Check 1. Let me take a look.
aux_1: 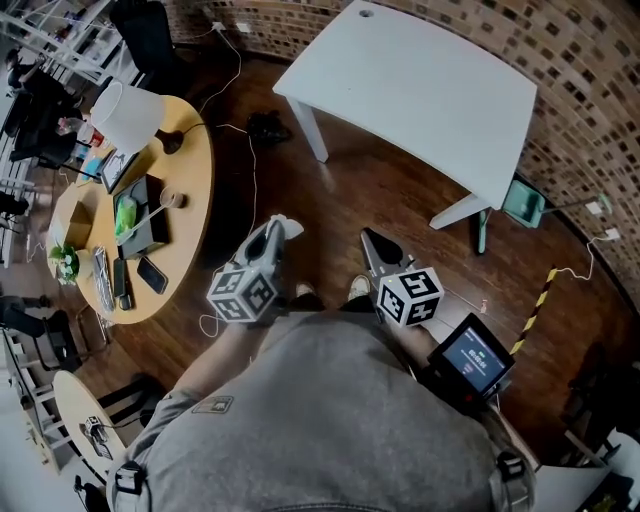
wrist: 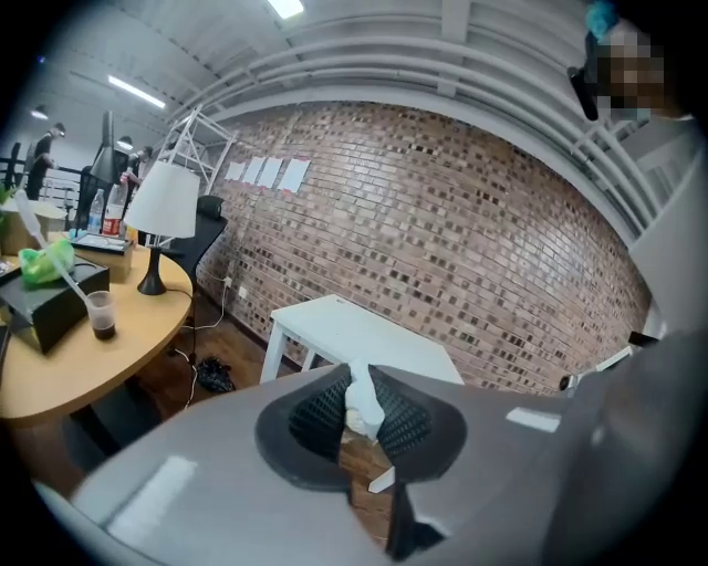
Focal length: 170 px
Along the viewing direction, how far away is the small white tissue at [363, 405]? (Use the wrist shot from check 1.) 0.091m
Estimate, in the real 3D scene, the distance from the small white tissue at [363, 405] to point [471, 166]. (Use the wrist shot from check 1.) 1.422m
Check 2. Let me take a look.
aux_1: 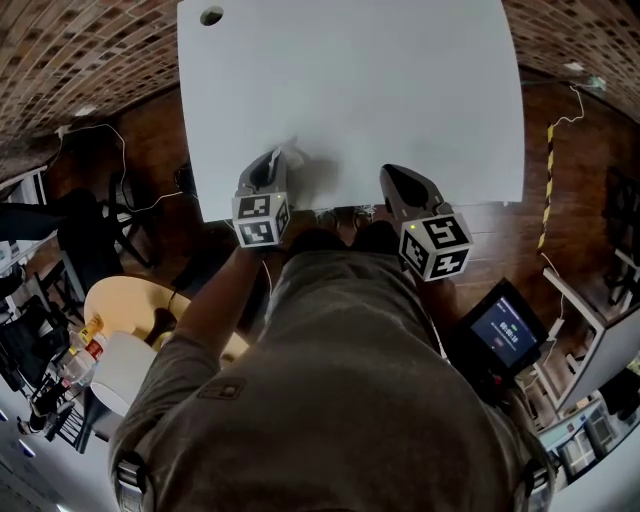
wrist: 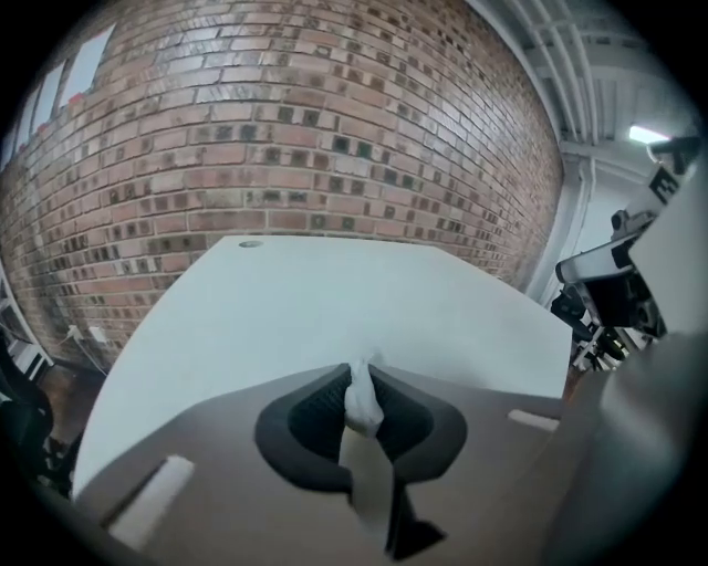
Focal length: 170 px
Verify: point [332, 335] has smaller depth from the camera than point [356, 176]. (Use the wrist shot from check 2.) yes
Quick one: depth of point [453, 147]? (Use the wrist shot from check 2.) 0.519m
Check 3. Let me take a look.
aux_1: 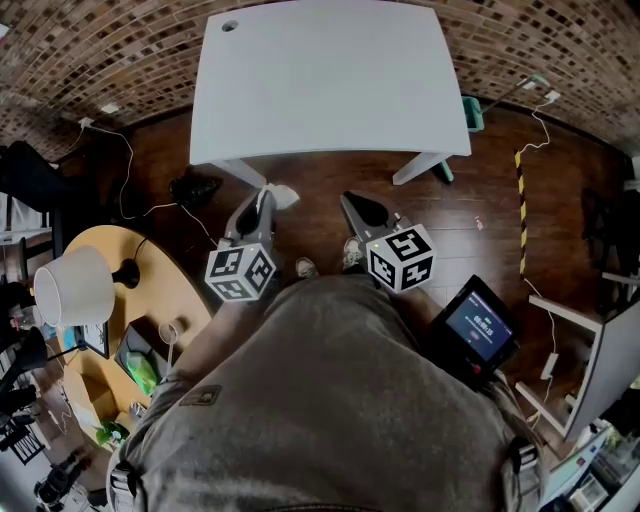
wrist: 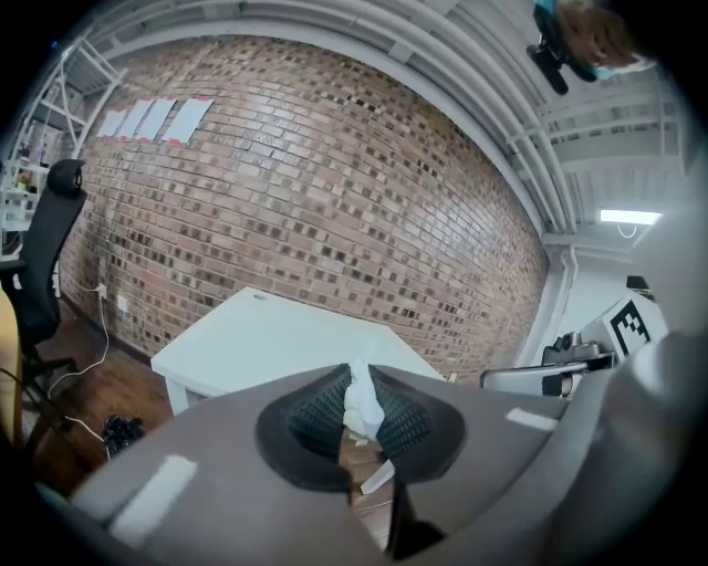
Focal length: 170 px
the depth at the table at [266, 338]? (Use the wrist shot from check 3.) 0.413m
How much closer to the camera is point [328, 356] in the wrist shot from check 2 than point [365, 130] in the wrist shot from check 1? 0.896m
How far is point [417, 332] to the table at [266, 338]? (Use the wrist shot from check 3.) 0.973m
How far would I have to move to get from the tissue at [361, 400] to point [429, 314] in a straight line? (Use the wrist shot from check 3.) 1.133m
